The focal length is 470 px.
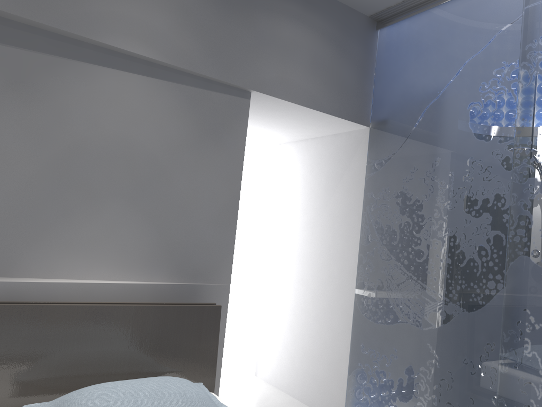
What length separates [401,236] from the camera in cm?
285

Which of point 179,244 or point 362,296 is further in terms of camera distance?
point 362,296

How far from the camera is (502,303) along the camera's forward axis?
7.51 feet

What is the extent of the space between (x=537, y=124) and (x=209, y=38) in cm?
169

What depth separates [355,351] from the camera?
10.00 ft

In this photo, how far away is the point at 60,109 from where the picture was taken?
2.13m

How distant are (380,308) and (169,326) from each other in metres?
1.37

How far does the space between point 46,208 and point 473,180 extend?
213 centimetres

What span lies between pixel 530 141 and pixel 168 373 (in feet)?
6.66

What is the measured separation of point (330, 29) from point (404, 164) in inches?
38.8

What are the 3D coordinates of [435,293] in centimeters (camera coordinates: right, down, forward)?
(91, 50, 260)

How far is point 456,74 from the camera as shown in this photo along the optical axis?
8.76 feet

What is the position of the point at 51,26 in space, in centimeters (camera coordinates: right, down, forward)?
(-96, -77, 205)

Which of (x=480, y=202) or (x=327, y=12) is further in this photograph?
(x=327, y=12)

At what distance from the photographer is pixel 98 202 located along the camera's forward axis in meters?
2.22

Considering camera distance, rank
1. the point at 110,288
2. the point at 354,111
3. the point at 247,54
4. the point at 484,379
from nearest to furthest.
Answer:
the point at 110,288 → the point at 484,379 → the point at 247,54 → the point at 354,111

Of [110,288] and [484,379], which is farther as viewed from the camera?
[484,379]

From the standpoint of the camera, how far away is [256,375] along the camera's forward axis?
397 centimetres

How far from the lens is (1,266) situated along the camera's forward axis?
1998 millimetres

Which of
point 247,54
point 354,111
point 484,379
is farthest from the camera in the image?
point 354,111

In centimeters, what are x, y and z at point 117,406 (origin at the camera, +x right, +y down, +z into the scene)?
(-53, 69, 161)

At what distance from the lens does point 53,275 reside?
2.11 m

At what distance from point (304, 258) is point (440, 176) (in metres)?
1.33
